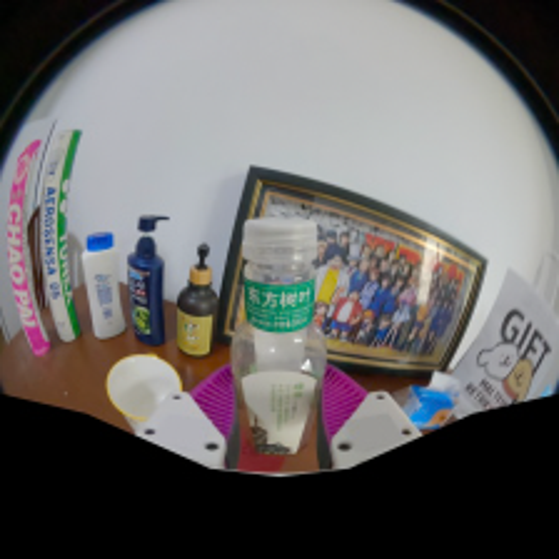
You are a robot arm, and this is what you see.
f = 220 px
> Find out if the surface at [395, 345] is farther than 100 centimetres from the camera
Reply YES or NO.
NO.
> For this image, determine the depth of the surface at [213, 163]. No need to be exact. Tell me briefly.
Approximately 40 centimetres.
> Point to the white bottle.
[103, 283]
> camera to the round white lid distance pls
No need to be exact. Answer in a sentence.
I'd say 22 centimetres.
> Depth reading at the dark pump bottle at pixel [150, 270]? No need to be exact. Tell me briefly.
Around 29 centimetres.
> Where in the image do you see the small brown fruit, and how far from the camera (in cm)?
I can't spot any small brown fruit.
